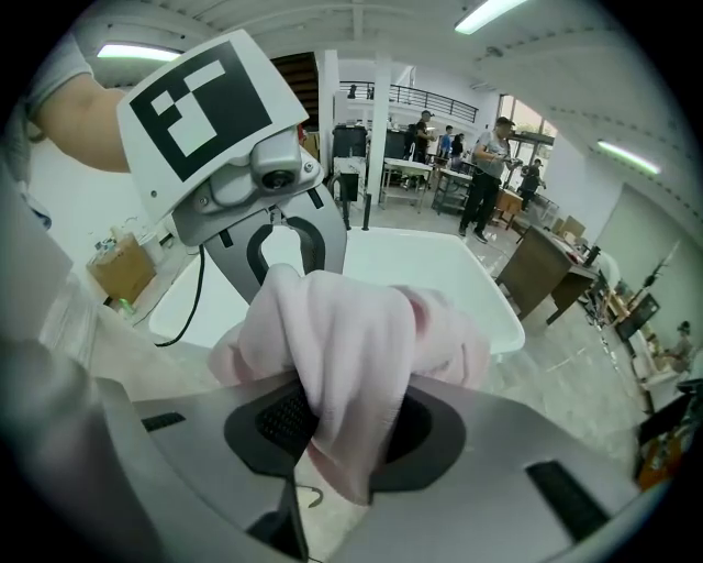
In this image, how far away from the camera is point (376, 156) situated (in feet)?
7.633

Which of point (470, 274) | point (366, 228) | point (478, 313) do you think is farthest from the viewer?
point (366, 228)

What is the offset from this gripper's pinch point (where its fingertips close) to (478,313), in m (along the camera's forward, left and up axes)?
(0.464, -0.550, -0.072)

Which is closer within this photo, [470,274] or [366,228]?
[470,274]

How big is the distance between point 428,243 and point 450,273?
22.3 centimetres

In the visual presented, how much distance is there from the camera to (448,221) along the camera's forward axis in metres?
2.556

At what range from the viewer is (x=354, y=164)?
2136 mm

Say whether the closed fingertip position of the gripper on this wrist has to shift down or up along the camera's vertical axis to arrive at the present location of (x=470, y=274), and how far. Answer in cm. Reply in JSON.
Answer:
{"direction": "up", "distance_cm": 10.1}

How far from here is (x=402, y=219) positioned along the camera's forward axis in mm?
2482

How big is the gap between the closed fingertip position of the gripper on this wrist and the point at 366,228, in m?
0.893

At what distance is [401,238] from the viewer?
0.899 meters

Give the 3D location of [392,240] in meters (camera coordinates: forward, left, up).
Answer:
(0.905, -0.259, 0.250)

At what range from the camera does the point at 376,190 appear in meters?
2.741

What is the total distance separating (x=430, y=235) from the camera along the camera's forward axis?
919 millimetres

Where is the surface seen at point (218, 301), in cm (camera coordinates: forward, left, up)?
(78.2, 73.1, -10.1)

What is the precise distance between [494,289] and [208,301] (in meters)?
1.488

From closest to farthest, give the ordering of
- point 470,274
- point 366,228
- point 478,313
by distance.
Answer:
1. point 478,313
2. point 470,274
3. point 366,228

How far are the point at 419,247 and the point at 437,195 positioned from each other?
2726 mm

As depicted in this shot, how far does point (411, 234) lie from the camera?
35.46 inches

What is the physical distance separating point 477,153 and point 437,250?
2.051m

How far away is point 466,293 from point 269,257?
1058 millimetres

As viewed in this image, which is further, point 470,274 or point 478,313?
point 470,274

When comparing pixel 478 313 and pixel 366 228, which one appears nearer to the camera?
pixel 478 313

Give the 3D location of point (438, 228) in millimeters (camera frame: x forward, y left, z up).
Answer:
(2355, -1460, 892)

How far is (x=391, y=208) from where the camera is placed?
278.0cm

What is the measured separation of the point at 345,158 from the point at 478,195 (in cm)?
196.7
